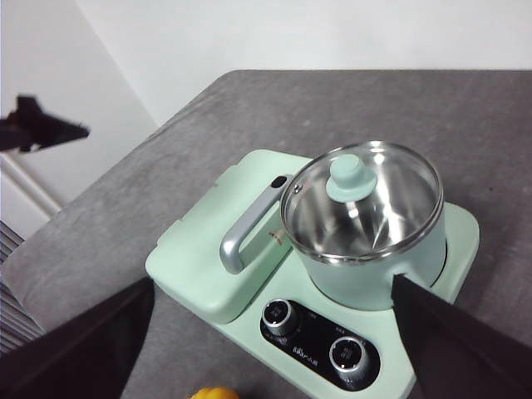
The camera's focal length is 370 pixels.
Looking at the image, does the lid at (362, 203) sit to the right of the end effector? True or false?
True.

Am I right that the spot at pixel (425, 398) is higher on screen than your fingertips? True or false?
False.

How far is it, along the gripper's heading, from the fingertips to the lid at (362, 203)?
0.222 metres.

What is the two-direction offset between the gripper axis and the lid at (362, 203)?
0.084 metres to the right; 0.059 metres down.

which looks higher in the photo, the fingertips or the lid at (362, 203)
The lid at (362, 203).

